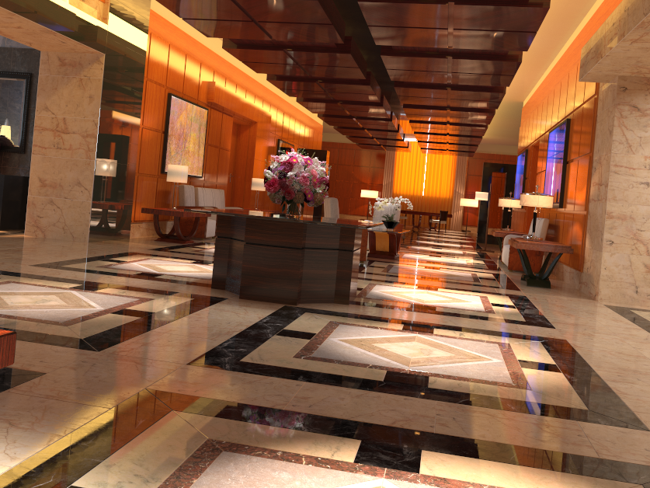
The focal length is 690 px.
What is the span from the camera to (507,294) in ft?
27.4

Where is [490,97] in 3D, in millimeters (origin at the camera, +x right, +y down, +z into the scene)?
(3357, -2971, 13880)

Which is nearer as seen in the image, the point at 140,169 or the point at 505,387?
the point at 505,387

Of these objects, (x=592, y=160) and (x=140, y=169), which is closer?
(x=592, y=160)

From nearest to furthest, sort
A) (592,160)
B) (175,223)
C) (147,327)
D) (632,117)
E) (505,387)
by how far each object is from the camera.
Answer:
(505,387)
(147,327)
(632,117)
(592,160)
(175,223)

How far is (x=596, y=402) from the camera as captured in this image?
372 cm

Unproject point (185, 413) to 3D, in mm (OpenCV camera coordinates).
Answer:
(-584, 703, 2913)

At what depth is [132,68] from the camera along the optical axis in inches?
417

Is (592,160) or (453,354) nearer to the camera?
(453,354)

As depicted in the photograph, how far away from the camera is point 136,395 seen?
3.08 metres

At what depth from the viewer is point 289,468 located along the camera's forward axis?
2445 mm

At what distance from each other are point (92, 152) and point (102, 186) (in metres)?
0.54

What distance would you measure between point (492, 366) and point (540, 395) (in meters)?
0.60

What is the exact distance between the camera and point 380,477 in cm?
245

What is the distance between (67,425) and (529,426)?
1983mm

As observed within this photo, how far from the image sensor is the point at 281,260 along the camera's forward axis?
598 centimetres

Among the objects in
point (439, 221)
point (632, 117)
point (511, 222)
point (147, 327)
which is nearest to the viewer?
point (147, 327)

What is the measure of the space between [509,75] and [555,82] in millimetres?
2259

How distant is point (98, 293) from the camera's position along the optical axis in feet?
18.6

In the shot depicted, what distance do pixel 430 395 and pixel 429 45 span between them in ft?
23.9

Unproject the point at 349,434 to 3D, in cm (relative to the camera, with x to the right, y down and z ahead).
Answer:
(10, 77, 285)

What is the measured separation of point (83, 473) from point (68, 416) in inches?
22.0

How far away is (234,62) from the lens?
1578 centimetres
